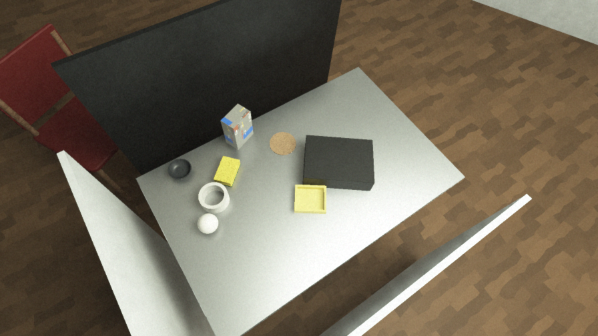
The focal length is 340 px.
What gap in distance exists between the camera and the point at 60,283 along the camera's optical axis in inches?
72.13

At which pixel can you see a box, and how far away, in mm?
(237, 126), 1190 mm

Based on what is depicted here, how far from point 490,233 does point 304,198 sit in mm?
1475

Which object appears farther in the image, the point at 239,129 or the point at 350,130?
the point at 350,130

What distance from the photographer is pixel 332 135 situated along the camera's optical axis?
1355mm

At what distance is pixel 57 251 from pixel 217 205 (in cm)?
137.1

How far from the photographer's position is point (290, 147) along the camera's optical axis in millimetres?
1315

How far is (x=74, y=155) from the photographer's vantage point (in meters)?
1.679

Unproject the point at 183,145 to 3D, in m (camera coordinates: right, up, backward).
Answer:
(-0.532, 0.106, -1.564)

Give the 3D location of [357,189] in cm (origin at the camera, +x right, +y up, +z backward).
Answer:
(21.5, -8.0, -124.3)

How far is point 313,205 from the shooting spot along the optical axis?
3.965 ft

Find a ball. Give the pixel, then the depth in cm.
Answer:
(207, 223), 109.7 cm

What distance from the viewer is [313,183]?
1.219 metres

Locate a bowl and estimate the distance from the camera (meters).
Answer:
(179, 169), 1.249 meters

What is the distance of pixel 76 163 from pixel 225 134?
47.6 centimetres

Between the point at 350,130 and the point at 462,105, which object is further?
the point at 462,105

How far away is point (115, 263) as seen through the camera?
849 mm

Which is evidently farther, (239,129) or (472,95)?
(472,95)

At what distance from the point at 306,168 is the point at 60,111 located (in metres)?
1.456

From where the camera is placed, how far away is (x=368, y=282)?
6.269 feet

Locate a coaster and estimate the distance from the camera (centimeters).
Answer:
(282, 143), 132.0 centimeters
